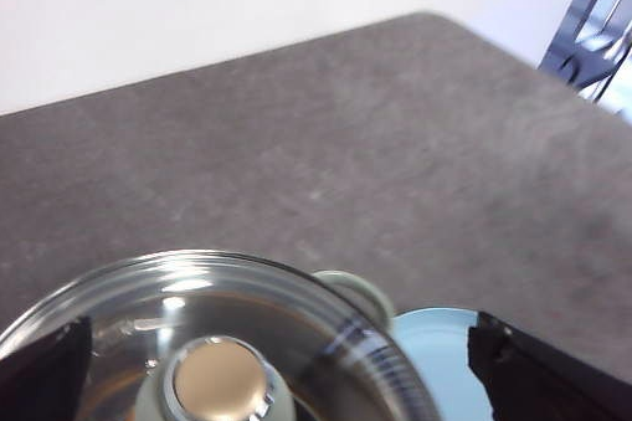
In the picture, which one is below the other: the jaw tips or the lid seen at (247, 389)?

the lid seen at (247, 389)

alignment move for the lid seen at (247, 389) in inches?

0.6 in left, then 3.1 in down

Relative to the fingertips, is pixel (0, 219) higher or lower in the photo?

higher

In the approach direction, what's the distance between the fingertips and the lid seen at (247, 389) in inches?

3.3 in

